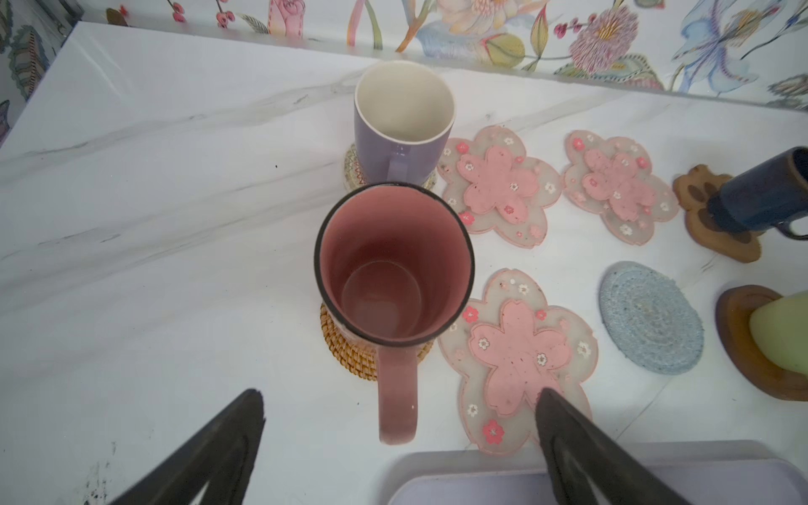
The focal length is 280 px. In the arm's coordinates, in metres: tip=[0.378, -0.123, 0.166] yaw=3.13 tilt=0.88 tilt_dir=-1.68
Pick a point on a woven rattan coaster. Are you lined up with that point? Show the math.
Woven rattan coaster: at (357, 360)
Where the gripper would land if lowered vertically: (386, 400)
Error right in the image ≈ -0.015 m
Error up in the image ≈ 0.022 m
Image right, in the arm's axes = (cos(yaw), sin(yaw)) = (cos(3.13), sin(3.13)) = (-1.000, 0.012)
Image up, in the arm's axes = (-sin(yaw), cos(yaw)) = (-0.012, -1.000)
Move = error right × image right + error up × image up = -0.015 × (-1.000, 0.012) + 0.022 × (-0.012, -1.000) = (0.015, -0.022) m
Goal = tip + move = (0.378, -0.123) + (0.015, -0.022) = (0.393, -0.145) m
Length of the move = √(0.015² + (-0.022)²) = 0.027 m
Lined up (within 0.02 m)? 0.027 ≥ 0.02, so no
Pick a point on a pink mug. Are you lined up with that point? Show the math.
Pink mug: at (394, 214)
Where the gripper would land if lowered vertically: (386, 400)
Error right in the image ≈ 0.006 m
Error up in the image ≈ 0.103 m
Image right, in the arm's axes = (cos(yaw), sin(yaw)) = (cos(3.13), sin(3.13)) = (-1.000, 0.012)
Image up, in the arm's axes = (-sin(yaw), cos(yaw)) = (-0.012, -1.000)
Move = error right × image right + error up × image up = 0.006 × (-1.000, 0.012) + 0.103 × (-0.012, -1.000) = (-0.007, -0.103) m
Goal = tip + move = (0.378, -0.123) + (-0.007, -0.103) = (0.371, -0.226) m
Length of the move = √((-0.007)² + (-0.103)²) = 0.103 m
Lined up (within 0.02 m)? 0.103 ≥ 0.02, so no
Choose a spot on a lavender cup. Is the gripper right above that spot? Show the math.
Lavender cup: at (405, 107)
Where the gripper would land if lowered vertically: (386, 400)
Error right in the image ≈ 0.018 m
Error up in the image ≈ 0.223 m
Image right, in the arm's axes = (cos(yaw), sin(yaw)) = (cos(3.13), sin(3.13)) = (-1.000, 0.012)
Image up, in the arm's axes = (-sin(yaw), cos(yaw)) = (-0.012, -1.000)
Move = error right × image right + error up × image up = 0.018 × (-1.000, 0.012) + 0.223 × (-0.012, -1.000) = (-0.021, -0.223) m
Goal = tip + move = (0.378, -0.123) + (-0.021, -0.223) = (0.357, -0.346) m
Length of the move = √((-0.021)² + (-0.223)²) = 0.224 m
Lined up (within 0.02 m)? 0.224 ≥ 0.02, so no
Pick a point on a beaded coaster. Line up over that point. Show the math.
Beaded coaster: at (352, 165)
Where the gripper would land if lowered vertically: (386, 400)
Error right in the image ≈ -0.031 m
Error up in the image ≈ 0.209 m
Image right, in the arm's axes = (cos(yaw), sin(yaw)) = (cos(3.13), sin(3.13)) = (-1.000, 0.012)
Image up, in the arm's axes = (-sin(yaw), cos(yaw)) = (-0.012, -1.000)
Move = error right × image right + error up × image up = -0.031 × (-1.000, 0.012) + 0.209 × (-0.012, -1.000) = (0.028, -0.209) m
Goal = tip + move = (0.378, -0.123) + (0.028, -0.209) = (0.406, -0.332) m
Length of the move = √(0.028² + (-0.209)²) = 0.211 m
Lined up before the move (within 0.02 m)? 0.211 ≥ 0.02, so no
